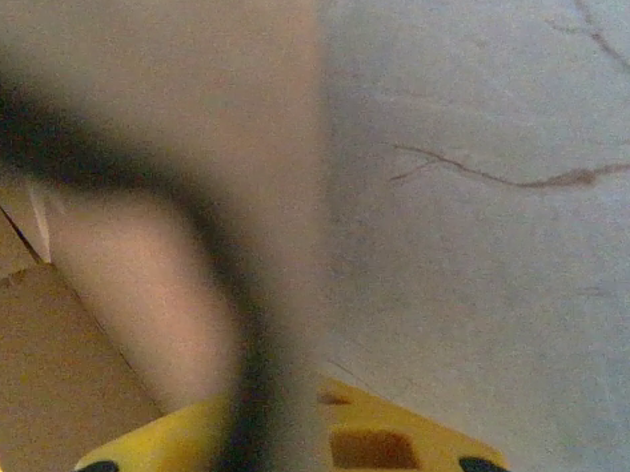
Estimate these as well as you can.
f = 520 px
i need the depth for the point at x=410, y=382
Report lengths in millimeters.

93 mm

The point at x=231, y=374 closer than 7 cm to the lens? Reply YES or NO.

NO

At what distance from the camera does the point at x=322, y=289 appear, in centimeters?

9.8 cm

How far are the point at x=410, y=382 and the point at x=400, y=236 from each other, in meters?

0.029 m

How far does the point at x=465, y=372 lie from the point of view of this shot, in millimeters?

83 mm

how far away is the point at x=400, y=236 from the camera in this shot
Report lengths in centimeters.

8.0 cm

